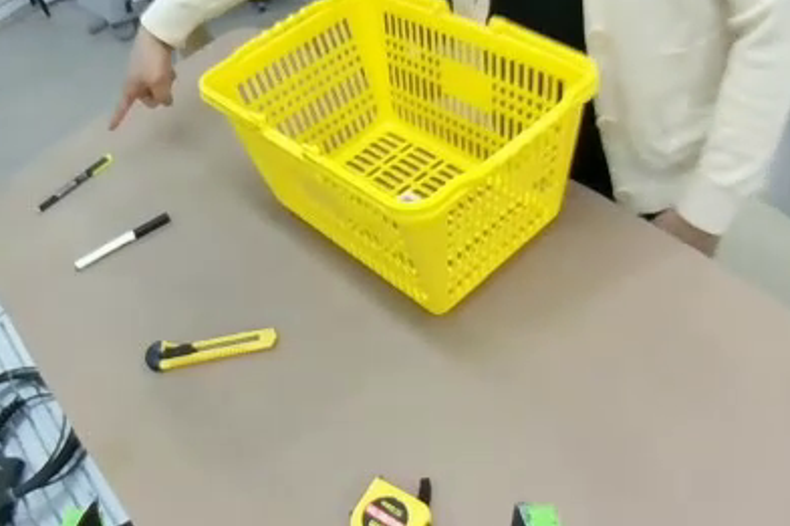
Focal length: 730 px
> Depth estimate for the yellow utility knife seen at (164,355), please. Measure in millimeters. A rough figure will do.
roughly 765 mm
